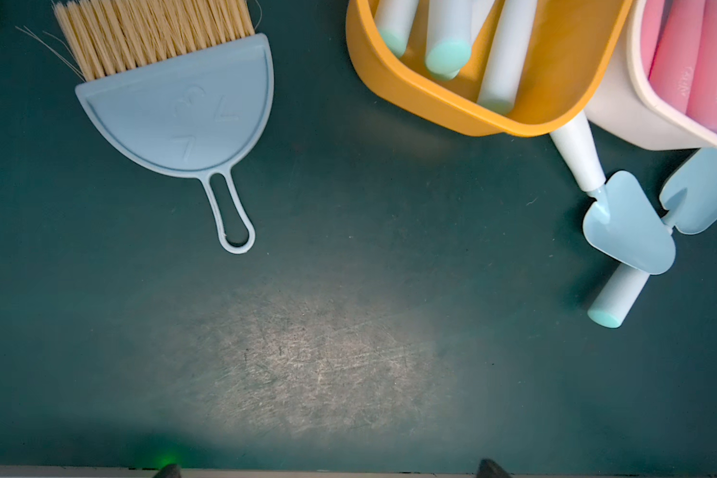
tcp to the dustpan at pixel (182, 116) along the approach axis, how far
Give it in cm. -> Approximately 17.0 centimeters
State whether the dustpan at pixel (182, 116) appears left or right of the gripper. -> Left
